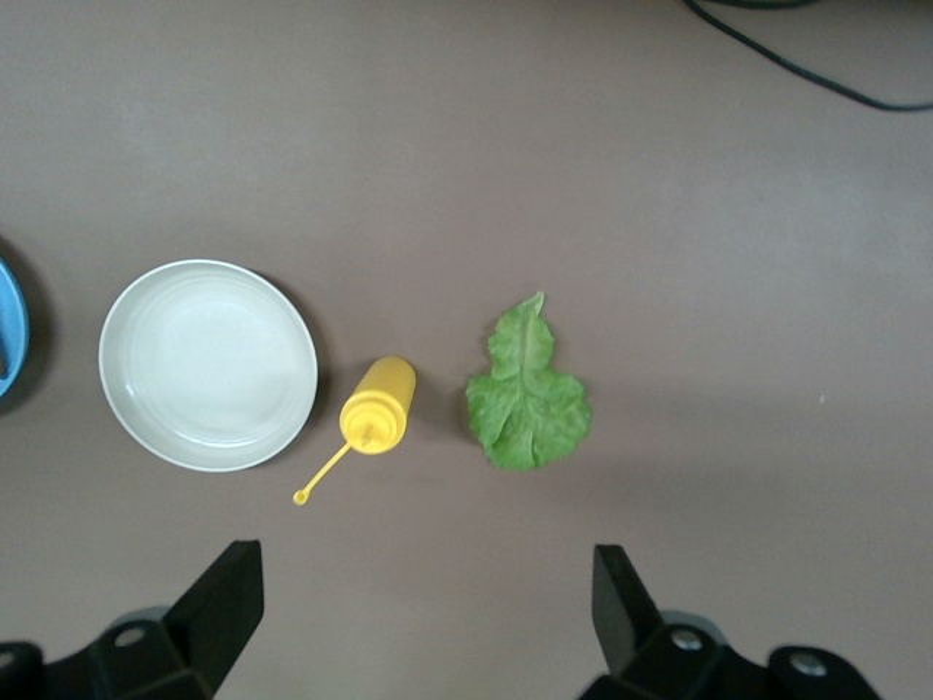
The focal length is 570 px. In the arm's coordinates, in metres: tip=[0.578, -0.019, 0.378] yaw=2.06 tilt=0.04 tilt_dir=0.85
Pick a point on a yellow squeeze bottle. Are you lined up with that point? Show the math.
Yellow squeeze bottle: at (373, 414)
Where the gripper would land: (449, 355)
Gap right in the picture ≈ -0.051 m
Gap up in the picture ≈ -0.018 m
Picture right, in the arm's axes = (cos(yaw), sin(yaw)) = (cos(2.06), sin(2.06)) = (-0.470, 0.883)
Picture up, in the arm's axes = (-sin(yaw), cos(yaw)) = (-0.883, -0.470)
Move = gap right × picture right + gap up × picture up = -0.051 × (-0.470, 0.883) + (-0.018) × (-0.883, -0.470) = (0.040, -0.037) m
New position = tip + move = (0.578, -0.019) + (0.040, -0.037) = (0.618, -0.056) m
Distance to move = √(0.040² + (-0.037)²) = 0.054 m
Lined up (within 0.02 m)? 0.054 ≥ 0.02, so no
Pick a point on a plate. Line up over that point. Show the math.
Plate: at (206, 358)
Where the gripper would land: (449, 355)
Gap right in the picture ≈ -0.232 m
Gap up in the picture ≈ 0.001 m
Picture right, in the arm's axes = (cos(yaw), sin(yaw)) = (cos(2.06), sin(2.06)) = (-0.470, 0.883)
Picture up, in the arm's axes = (-sin(yaw), cos(yaw)) = (-0.883, -0.470)
Move = gap right × picture right + gap up × picture up = -0.232 × (-0.470, 0.883) + 0.001 × (-0.883, -0.470) = (0.108, -0.205) m
New position = tip + move = (0.578, -0.019) + (0.108, -0.205) = (0.686, -0.224) m
Distance to move = √(0.108² + (-0.205)²) = 0.232 m
Lined up to begin with (within 0.02 m)? 0.232 ≥ 0.02, so no
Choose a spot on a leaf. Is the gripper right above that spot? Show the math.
Leaf: at (529, 409)
Where the gripper would land: (449, 355)
Gap right in the picture ≈ 0.075 m
Gap up in the picture ≈ -0.051 m
Picture right, in the arm's axes = (cos(yaw), sin(yaw)) = (cos(2.06), sin(2.06)) = (-0.470, 0.883)
Picture up, in the arm's axes = (-sin(yaw), cos(yaw)) = (-0.883, -0.470)
Move = gap right × picture right + gap up × picture up = 0.075 × (-0.470, 0.883) + (-0.051) × (-0.883, -0.470) = (0.010, 0.090) m
New position = tip + move = (0.578, -0.019) + (0.010, 0.090) = (0.588, 0.071) m
Distance to move = √(0.010² + 0.090²) = 0.091 m
Lined up (within 0.02 m)? 0.091 ≥ 0.02, so no
